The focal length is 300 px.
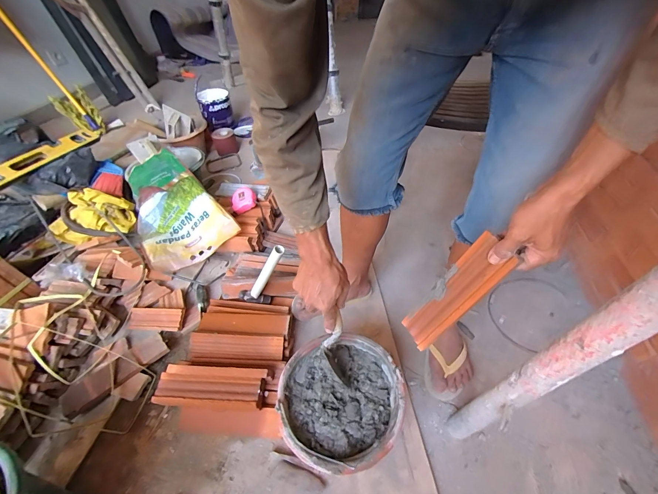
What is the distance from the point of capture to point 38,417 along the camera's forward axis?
65.4 centimetres

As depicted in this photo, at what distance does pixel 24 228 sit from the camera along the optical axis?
101.6 centimetres

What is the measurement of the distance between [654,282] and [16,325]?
43.11 inches

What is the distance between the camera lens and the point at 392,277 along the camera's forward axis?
965 mm

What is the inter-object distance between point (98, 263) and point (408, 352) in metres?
0.93

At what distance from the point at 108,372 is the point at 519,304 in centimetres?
111.6

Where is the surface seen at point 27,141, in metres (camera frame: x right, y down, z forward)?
(-1.059, -0.369, 1.037)

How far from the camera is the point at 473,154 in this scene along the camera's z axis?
1.40m

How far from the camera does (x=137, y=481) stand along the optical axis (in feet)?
2.00

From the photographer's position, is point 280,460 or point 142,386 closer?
point 280,460

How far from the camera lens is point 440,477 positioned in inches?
23.48

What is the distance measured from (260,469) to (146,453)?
257mm

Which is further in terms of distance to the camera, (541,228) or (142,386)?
(142,386)

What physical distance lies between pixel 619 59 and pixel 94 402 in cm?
110.9

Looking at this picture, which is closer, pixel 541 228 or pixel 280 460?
pixel 541 228

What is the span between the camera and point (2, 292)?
0.86 metres

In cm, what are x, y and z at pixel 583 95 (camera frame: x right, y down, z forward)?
(33.5, -19.8, 38.8)

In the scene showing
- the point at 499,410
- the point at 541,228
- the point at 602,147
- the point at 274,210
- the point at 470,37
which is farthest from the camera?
the point at 274,210

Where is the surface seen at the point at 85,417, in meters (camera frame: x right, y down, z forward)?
(-0.556, 0.390, 0.674)

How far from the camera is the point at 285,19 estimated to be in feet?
0.84

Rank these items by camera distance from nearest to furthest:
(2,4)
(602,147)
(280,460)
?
(602,147), (280,460), (2,4)

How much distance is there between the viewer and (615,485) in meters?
0.59

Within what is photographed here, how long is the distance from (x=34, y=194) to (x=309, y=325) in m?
1.06
